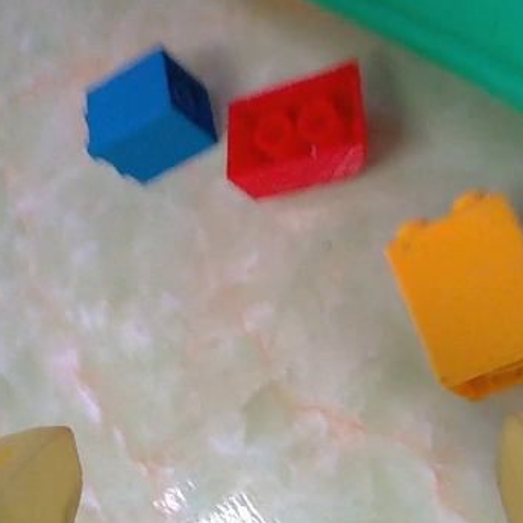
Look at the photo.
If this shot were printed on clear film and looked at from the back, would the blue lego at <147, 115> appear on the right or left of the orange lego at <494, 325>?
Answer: right
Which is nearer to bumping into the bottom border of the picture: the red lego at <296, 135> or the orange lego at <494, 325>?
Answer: the orange lego
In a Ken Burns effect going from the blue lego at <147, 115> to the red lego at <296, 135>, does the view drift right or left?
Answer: right
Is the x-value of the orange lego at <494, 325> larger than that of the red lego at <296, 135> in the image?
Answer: yes
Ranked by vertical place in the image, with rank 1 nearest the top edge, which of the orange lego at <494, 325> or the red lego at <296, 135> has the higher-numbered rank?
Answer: the orange lego
